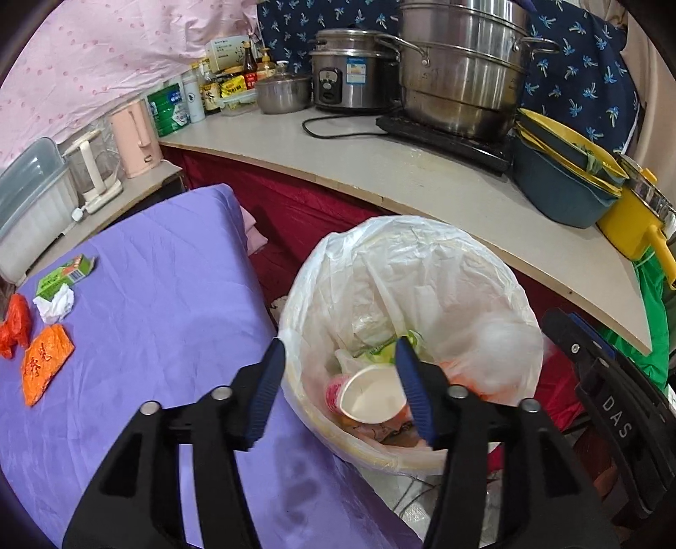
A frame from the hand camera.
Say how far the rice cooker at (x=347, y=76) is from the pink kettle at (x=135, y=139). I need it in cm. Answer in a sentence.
That's roughly 64.3 centimeters.
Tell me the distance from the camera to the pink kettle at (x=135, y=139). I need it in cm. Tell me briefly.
Close to 52.6 centimeters.
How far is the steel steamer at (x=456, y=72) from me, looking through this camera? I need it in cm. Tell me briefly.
About 30.6 centimeters from the camera.
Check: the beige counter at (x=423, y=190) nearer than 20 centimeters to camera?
No
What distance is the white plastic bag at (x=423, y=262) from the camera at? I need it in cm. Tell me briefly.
About 30.9 centimeters from the camera.
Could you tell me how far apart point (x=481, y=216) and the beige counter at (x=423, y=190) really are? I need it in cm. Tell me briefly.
Roughly 9.2 centimeters.
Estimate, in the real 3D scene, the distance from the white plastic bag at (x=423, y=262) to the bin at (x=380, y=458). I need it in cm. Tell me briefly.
Just about 22.9 centimeters.
